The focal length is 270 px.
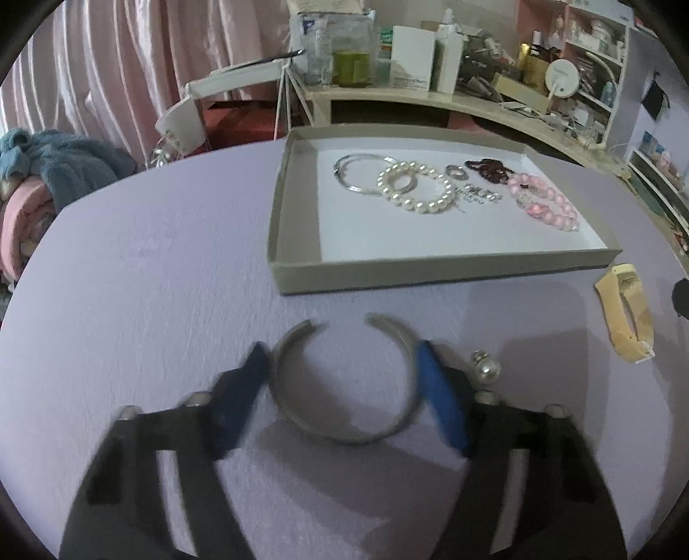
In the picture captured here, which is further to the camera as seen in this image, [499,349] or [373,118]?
[373,118]

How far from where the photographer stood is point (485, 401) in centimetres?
7.2

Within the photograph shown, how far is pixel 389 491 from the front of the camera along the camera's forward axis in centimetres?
8.5

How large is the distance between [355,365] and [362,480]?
0.055 m

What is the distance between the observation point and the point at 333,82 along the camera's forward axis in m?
0.508

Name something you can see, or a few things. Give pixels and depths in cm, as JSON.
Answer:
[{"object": "lilac table", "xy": [151, 267], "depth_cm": 16.0}]

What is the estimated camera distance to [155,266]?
161 mm

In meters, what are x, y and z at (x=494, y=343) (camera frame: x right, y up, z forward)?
(0.082, -0.033, 0.126)

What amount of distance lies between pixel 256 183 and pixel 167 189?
0.113 metres

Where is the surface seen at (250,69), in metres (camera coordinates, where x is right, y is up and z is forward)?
(-0.182, 0.417, 0.370)

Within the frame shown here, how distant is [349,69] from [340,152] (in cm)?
42.1

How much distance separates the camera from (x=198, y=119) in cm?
40.4

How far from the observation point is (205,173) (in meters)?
0.240

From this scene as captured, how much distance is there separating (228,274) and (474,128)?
2.295ft

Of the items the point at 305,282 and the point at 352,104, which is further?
the point at 352,104

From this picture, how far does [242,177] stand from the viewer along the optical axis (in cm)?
22.8

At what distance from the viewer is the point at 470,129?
0.559m

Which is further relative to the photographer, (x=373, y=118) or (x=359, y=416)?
(x=373, y=118)
